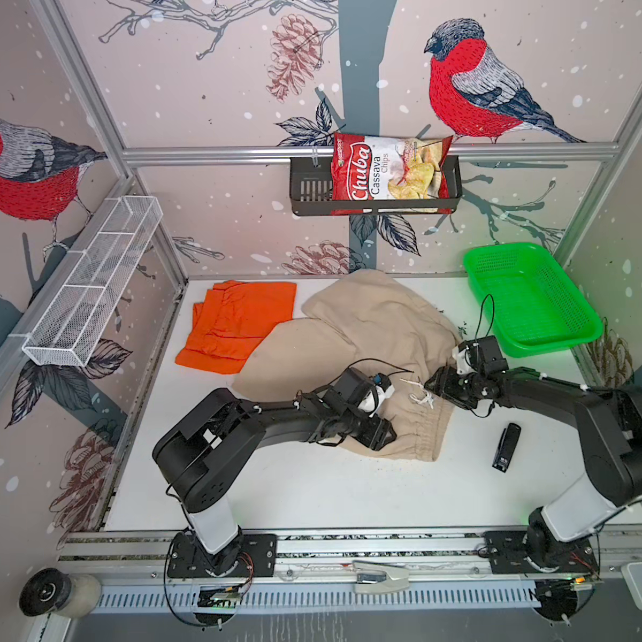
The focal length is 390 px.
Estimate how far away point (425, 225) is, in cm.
114.5
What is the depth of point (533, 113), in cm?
90.3
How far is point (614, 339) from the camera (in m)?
0.984
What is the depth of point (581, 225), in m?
1.095
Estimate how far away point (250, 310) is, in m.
1.133
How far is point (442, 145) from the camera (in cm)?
86.8
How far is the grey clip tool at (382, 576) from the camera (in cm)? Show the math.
Physical size: about 9.7 cm
Edges: (356, 576), (409, 576)
Apparent size = 409 - 356 = 53 px
Distance from the camera = focal length * physical size / apparent size = 390 * 9.7 / 53 = 71.4 cm
